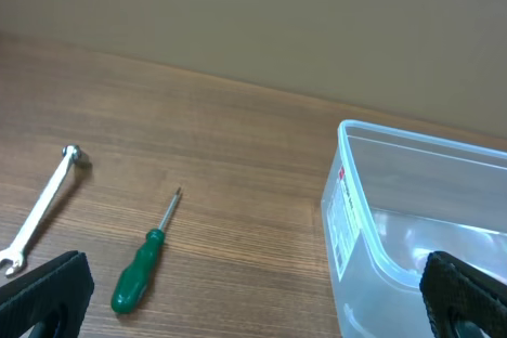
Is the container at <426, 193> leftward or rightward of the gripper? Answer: right
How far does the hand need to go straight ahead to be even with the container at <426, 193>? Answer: about 24.5 centimeters
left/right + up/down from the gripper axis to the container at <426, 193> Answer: right by 17.9 centimeters / down by 14.1 centimeters
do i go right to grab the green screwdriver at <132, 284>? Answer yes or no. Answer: no
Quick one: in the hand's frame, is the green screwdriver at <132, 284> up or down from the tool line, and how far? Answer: down by 12.4 centimeters
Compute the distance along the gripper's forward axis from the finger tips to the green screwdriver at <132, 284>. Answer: about 10.6 centimeters
